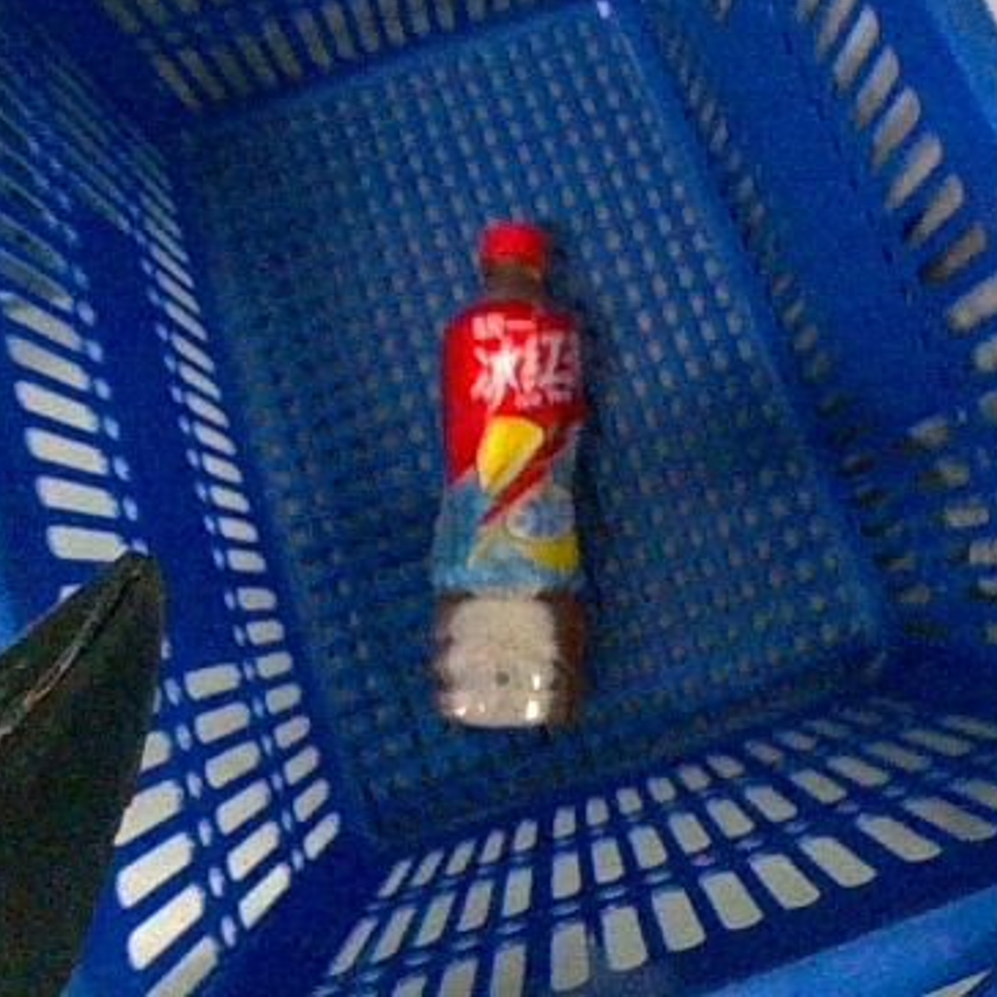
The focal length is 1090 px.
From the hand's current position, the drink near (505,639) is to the left.
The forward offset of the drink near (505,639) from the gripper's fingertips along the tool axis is 0.253 meters.
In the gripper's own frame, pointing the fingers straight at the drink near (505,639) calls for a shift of 0.011 meters to the left and 0.257 meters down.
